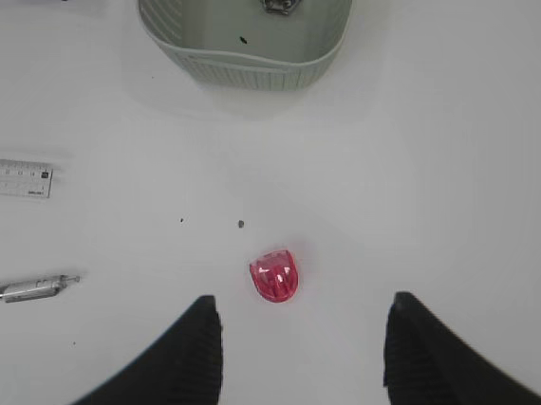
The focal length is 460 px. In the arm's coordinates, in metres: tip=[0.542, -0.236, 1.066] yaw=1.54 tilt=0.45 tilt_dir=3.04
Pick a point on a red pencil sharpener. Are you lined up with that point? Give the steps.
Red pencil sharpener: at (276, 277)
Going straight down, the gripper lands at: (284, 246)
Gap right in the image ≈ -0.007 m
Gap up in the image ≈ -0.024 m
Image right, in the arm's axes = (cos(yaw), sin(yaw)) = (cos(1.54), sin(1.54)) = (0.031, 1.000)
Image up, in the arm's axes = (-sin(yaw), cos(yaw)) = (-1.000, 0.031)
Move = gap right · image right + gap up · image up = -0.007 · (0.031, 1.000) + (-0.024) · (-1.000, 0.031) = (0.024, -0.008) m
Target = tip + move = (0.542, -0.236) + (0.024, -0.008) = (0.566, -0.244) m
Distance to move = √(0.024² + (-0.008)²) = 0.025 m
Lined up (within 0.02 m)? 0.025 ≥ 0.02, so no
